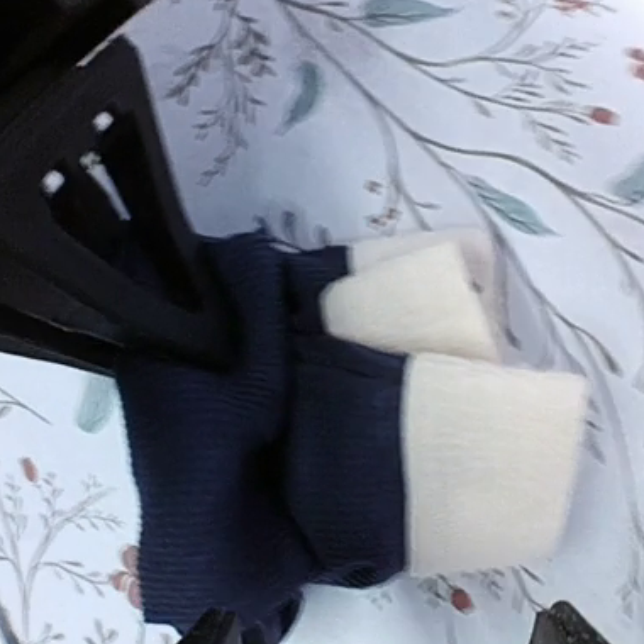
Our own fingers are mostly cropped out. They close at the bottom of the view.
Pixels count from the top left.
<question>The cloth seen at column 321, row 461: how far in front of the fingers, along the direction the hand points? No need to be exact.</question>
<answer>4cm</answer>
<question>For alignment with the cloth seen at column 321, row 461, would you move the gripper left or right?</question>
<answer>Left</answer>
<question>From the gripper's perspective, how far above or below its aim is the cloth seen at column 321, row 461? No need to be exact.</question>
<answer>Up by 1cm</answer>
